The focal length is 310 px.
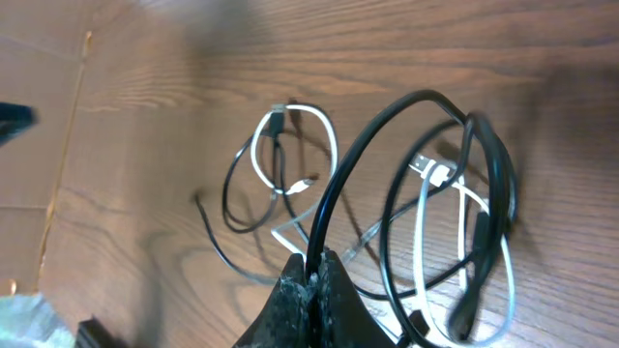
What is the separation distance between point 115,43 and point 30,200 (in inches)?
17.25

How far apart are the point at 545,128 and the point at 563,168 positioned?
2.7 centimetres

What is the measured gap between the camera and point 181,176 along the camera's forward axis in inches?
17.20

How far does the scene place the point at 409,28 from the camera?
0.259 m

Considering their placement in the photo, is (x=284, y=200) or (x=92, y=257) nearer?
(x=284, y=200)

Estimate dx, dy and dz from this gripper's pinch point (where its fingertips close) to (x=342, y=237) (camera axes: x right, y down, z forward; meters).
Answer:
(0.031, 0.021, 0.174)

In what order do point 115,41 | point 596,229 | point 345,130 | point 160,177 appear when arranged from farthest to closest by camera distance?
point 115,41, point 160,177, point 345,130, point 596,229

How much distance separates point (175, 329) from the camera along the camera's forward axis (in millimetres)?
396

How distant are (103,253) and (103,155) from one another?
19.5 cm

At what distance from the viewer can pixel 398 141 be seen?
0.821 feet

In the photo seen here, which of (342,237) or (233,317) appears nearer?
(342,237)

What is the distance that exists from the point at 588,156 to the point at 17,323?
1135 mm

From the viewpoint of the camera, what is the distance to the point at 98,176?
626 mm

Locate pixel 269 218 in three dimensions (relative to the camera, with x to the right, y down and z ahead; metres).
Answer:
(-0.038, 0.048, 0.324)

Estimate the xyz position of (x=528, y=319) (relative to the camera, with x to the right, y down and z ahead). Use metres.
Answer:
(0.132, 0.087, 0.185)

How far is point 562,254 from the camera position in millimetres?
180

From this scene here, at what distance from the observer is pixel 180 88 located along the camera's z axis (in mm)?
474

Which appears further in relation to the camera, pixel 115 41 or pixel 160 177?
pixel 115 41

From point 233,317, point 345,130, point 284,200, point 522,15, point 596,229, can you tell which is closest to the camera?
point 596,229

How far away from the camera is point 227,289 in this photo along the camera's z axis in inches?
13.68

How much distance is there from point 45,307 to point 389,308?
3.189 ft

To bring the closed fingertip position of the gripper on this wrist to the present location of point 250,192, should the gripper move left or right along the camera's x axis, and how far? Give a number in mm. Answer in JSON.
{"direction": "left", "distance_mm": 61}

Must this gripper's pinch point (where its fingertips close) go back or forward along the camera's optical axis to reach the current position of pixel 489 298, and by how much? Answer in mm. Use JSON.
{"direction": "forward", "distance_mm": 103}

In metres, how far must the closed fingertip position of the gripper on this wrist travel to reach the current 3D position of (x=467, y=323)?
0.162

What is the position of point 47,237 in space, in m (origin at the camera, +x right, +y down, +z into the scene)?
(-0.639, 0.160, 0.767)

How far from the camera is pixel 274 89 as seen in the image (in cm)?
34.8

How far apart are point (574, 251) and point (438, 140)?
0.340ft
